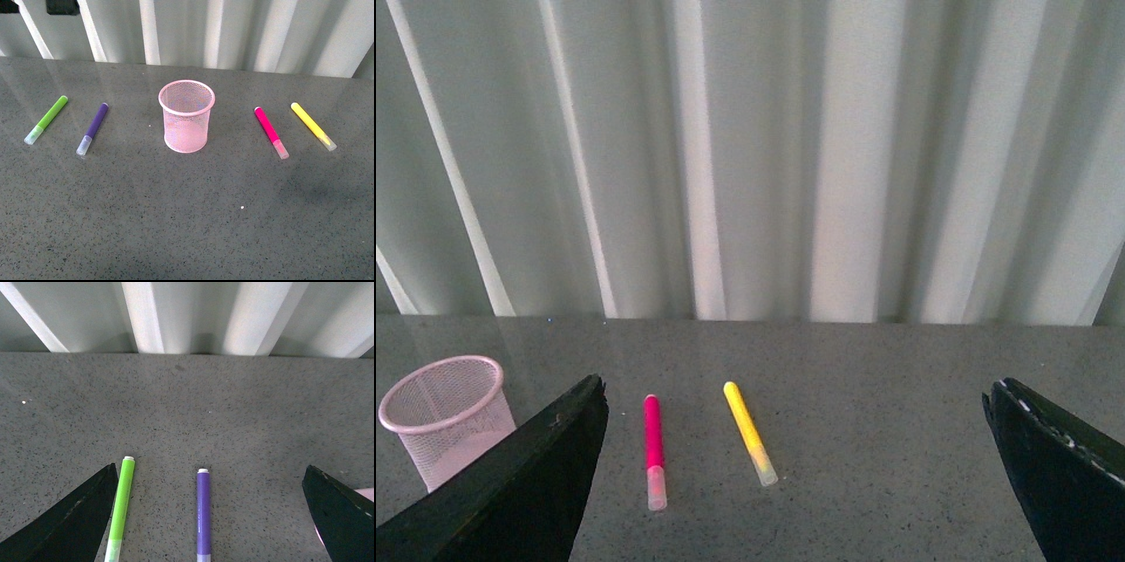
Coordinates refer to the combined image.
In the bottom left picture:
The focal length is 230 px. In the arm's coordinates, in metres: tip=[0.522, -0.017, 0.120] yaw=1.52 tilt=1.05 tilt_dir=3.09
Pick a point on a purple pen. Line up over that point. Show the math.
Purple pen: pixel (203, 510)
Going straight down, the gripper lands at: (190, 528)
Offset right in the picture ≈ 0.014 m
Offset up in the picture ≈ 0.019 m
Picture right, in the arm's axes = (cos(yaw), sin(yaw)) = (cos(1.52), sin(1.52)) = (0.051, 0.999)
Picture up, in the arm's axes = (-sin(yaw), cos(yaw)) = (-0.999, 0.051)
Move = offset right * picture right + offset up * picture up = 0.014 * (0.051, 0.999) + 0.019 * (-0.999, 0.051) = (-0.018, 0.015) m
Target = tip + move = (0.522, -0.017) + (-0.018, 0.015) = (0.504, -0.002) m
Distance to move = sqrt((-0.018)^2 + 0.015^2) = 0.023 m
Lined up before the move (within 0.02 m)? 0.023 >= 0.02, so no
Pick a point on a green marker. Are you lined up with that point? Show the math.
Green marker: pixel (121, 506)
Going straight down, the gripper lands at: (190, 528)
Offset right in the picture ≈ -0.083 m
Offset up in the picture ≈ 0.022 m
Picture right, in the arm's axes = (cos(yaw), sin(yaw)) = (cos(1.52), sin(1.52)) = (0.051, 0.999)
Picture up, in the arm's axes = (-sin(yaw), cos(yaw)) = (-0.999, 0.051)
Move = offset right * picture right + offset up * picture up = -0.083 * (0.051, 0.999) + 0.022 * (-0.999, 0.051) = (-0.026, -0.082) m
Target = tip + move = (0.522, -0.017) + (-0.026, -0.082) = (0.496, -0.099) m
Distance to move = sqrt((-0.026)^2 + (-0.082)^2) = 0.086 m
Lined up (within 0.02 m)? 0.086 >= 0.02, so no
